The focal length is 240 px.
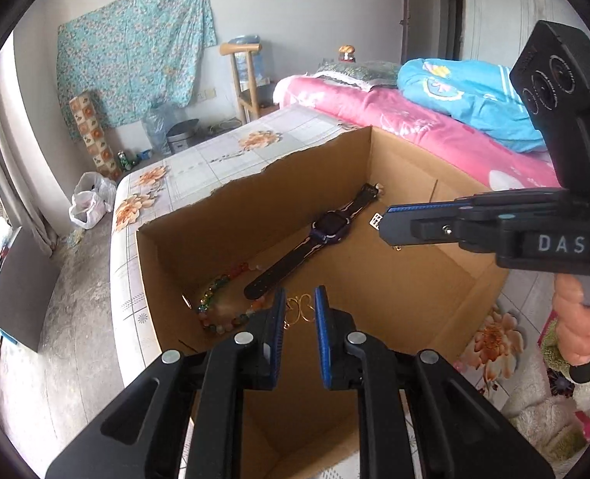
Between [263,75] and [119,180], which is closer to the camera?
[119,180]

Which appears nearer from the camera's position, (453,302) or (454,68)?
(453,302)

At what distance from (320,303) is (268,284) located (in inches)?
6.00

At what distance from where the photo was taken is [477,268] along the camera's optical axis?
0.737ft

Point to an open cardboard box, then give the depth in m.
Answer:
(395, 299), 0.235 m

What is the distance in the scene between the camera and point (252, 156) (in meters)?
0.471

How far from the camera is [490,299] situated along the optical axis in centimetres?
12.2

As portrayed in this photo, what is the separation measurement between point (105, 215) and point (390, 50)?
126.47 inches

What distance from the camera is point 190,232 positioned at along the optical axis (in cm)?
21.5

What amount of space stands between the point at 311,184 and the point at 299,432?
10.34 inches

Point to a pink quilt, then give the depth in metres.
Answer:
(434, 125), 0.458 metres

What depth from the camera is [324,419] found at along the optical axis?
16.3cm

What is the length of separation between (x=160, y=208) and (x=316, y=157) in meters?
0.303

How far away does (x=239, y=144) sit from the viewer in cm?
52.6

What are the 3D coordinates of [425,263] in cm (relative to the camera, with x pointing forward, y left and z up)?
(26.0, -16.1, -3.0)

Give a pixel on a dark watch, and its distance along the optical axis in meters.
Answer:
(329, 229), 0.289 meters

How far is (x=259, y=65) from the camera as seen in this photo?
4.881ft

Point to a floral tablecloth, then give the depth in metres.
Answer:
(206, 159), 0.490 metres

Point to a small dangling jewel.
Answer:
(375, 220)

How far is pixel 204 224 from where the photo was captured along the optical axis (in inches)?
8.63

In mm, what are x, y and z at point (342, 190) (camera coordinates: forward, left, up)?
(314, -65, 66)

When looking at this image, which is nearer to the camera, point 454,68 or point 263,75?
point 454,68
